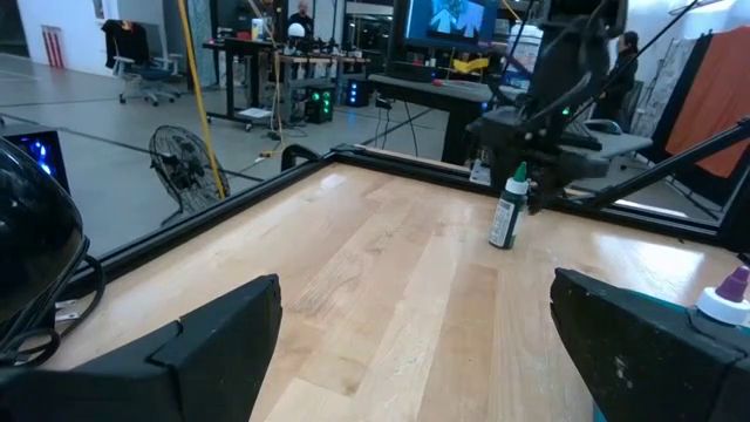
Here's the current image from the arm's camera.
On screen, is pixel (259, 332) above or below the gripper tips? below
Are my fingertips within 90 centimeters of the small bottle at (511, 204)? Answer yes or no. yes
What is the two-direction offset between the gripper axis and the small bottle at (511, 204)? right 16.8 centimeters, down 10.6 centimeters
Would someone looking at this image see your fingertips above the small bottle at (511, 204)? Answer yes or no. no
